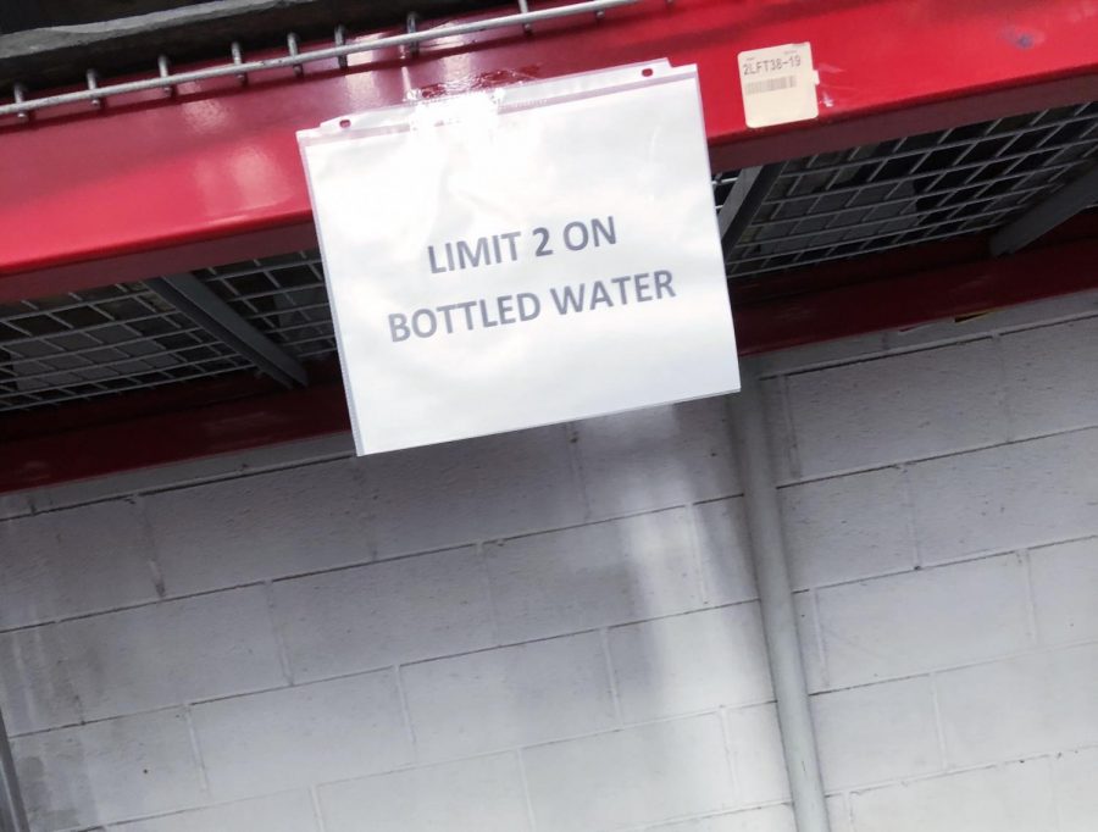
The barcode label near (778, 84) appears at a camera distance of 2.4 feet.
The laminated sign near (522, 256) is at a depth of 2.5 feet.
distance from the laminated sign near (522, 256) to the white painted brick near (173, 653) is roughly 3.5 feet
Looking through the camera, the white painted brick near (173, 653) is about 4.9 feet away.
Weighing the spot at pixel (969, 560) against the gray metal beam near (228, 326) for camera distance, the nearer is the gray metal beam near (228, 326).
The depth of the spot at pixel (627, 186) is 2.5 feet.
